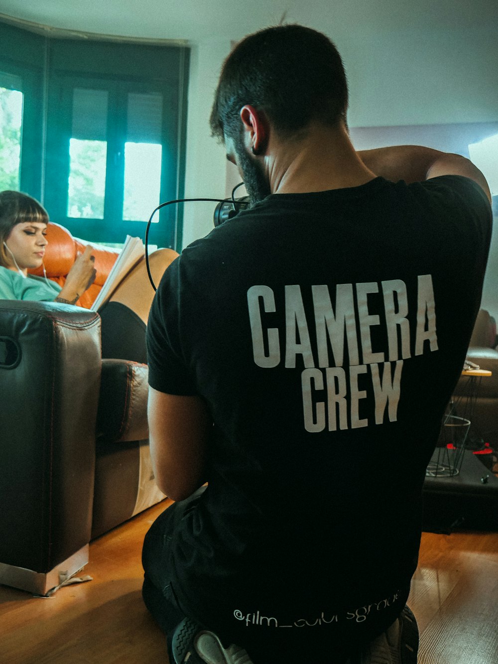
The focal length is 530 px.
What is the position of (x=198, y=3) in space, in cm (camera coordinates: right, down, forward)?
(-30, -194, 316)

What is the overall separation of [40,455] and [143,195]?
3.02 meters

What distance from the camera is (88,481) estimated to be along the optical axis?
3.42 feet

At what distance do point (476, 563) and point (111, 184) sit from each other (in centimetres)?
322

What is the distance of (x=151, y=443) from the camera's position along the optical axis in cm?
63

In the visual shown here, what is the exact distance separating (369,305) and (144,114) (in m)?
3.59

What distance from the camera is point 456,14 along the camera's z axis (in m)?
3.09

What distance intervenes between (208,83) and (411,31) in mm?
1320

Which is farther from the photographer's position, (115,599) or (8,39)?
(8,39)

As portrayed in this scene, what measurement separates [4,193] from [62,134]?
6.54 feet

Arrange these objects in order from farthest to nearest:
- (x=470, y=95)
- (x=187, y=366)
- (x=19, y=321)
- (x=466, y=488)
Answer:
1. (x=470, y=95)
2. (x=466, y=488)
3. (x=19, y=321)
4. (x=187, y=366)

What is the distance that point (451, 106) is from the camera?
3195 millimetres

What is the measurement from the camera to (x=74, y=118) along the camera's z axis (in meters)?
3.64

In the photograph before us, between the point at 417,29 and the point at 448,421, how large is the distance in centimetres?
237

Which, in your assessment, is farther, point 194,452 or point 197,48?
point 197,48

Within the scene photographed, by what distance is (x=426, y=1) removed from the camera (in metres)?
3.01

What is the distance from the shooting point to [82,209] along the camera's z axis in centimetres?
367

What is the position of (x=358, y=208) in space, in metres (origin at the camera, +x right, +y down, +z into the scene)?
(0.11, -0.12, 0.52)

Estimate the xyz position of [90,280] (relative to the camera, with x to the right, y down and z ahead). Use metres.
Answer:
(-0.50, -0.16, 1.68)

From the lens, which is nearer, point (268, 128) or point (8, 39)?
point (268, 128)

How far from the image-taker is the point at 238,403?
1.71 feet

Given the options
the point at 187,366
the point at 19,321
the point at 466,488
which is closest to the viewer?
the point at 187,366

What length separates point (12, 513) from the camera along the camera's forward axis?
96 cm
